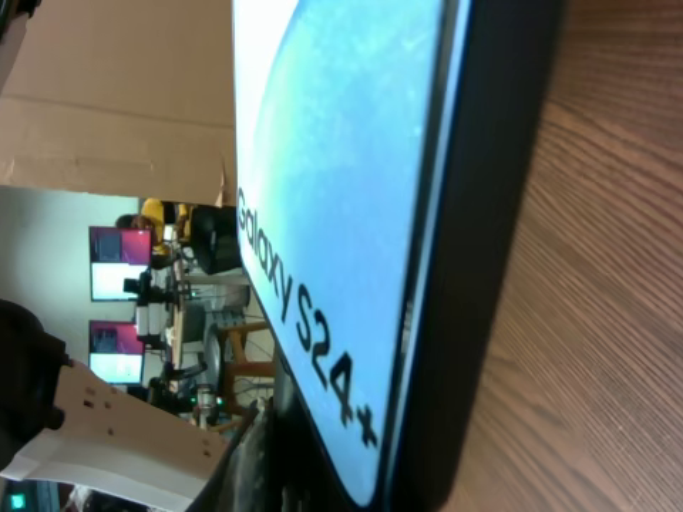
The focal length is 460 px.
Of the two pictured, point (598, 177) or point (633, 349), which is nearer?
point (633, 349)

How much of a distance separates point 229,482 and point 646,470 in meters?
0.269

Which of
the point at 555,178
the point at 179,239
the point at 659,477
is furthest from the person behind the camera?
the point at 179,239

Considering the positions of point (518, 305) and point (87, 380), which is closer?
point (87, 380)

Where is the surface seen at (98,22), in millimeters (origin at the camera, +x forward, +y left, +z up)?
(645, 356, 344)

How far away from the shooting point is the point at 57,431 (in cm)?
25.9

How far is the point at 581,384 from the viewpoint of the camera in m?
0.287

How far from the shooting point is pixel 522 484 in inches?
12.64

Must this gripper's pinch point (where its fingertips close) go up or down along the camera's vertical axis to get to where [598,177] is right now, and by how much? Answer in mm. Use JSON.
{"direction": "up", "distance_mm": 81}

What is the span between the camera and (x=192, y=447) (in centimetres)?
34.1

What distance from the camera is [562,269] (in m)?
0.303

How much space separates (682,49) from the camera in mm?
247

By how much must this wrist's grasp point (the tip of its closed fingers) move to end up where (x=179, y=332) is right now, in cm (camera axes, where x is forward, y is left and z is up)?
(324.0, 118.8, -52.9)

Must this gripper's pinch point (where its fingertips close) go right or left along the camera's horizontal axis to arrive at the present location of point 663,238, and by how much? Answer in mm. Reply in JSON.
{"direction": "right", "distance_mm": 173}

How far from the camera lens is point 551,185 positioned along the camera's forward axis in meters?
0.314

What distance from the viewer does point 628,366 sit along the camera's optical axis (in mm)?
263

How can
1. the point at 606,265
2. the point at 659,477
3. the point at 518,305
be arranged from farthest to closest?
the point at 518,305 → the point at 606,265 → the point at 659,477

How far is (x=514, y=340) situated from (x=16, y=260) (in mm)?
4266

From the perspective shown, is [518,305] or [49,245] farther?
[49,245]

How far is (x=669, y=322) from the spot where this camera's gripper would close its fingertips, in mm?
229

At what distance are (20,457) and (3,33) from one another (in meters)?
0.226

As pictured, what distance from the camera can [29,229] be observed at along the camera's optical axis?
11.555 feet

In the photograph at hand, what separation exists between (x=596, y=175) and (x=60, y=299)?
4318mm

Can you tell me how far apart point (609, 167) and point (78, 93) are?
2.347 feet

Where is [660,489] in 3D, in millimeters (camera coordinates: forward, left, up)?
(245, -161, -118)

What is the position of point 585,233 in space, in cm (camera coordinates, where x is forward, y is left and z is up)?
(29.0, -14.7, 1.3)

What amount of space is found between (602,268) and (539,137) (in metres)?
0.100
